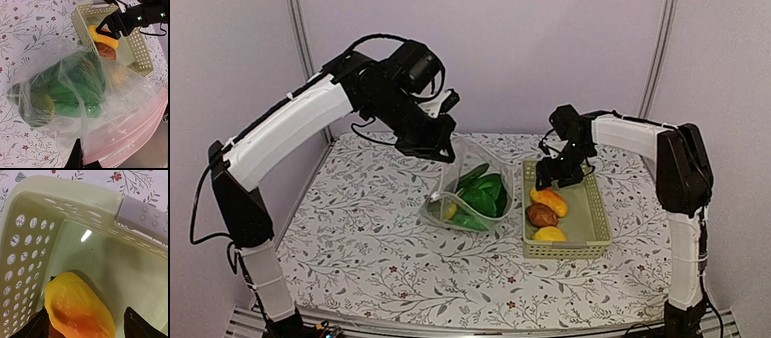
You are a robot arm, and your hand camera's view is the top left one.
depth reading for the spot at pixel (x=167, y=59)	59.2 centimeters
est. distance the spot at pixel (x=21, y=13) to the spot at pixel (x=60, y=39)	16.9 centimeters
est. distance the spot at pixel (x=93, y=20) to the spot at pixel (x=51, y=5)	16.2 centimeters
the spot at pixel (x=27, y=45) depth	31.9 centimeters
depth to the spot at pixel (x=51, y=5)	34.4 centimeters
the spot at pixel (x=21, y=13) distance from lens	31.0 centimeters
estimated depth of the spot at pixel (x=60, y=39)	34.9 centimeters
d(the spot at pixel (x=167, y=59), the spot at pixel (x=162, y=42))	10.8 centimeters
